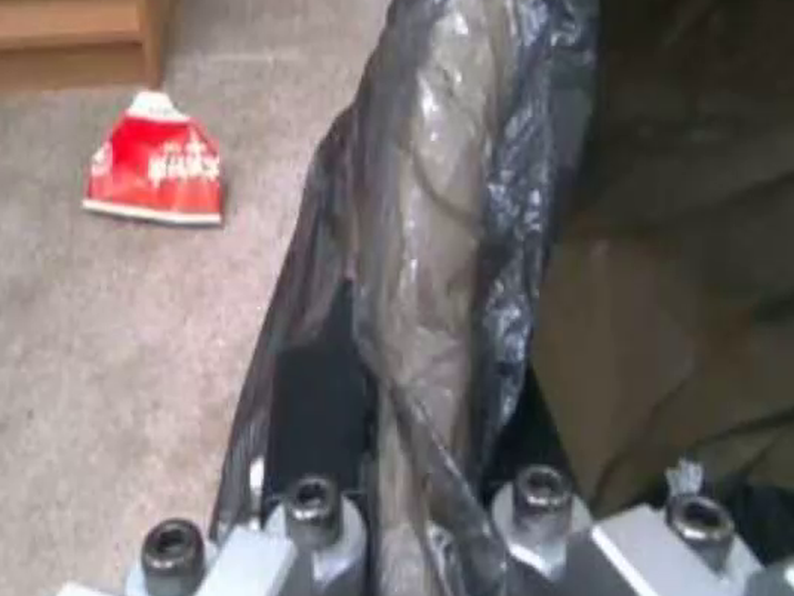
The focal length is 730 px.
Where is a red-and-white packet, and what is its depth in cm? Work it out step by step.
Position in the image: (156, 171)
Edges: (98, 149), (220, 165)
Span in the image = sqrt((220 - 98)^2 + (165 - 149)^2) = 123 px
True span: about 14.8 cm
Distance = focal length * true span / span in the image = 730 * 14.8 / 123 = 87.8 cm
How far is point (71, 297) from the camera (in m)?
0.792
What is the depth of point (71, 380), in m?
0.727
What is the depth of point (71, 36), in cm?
97.9
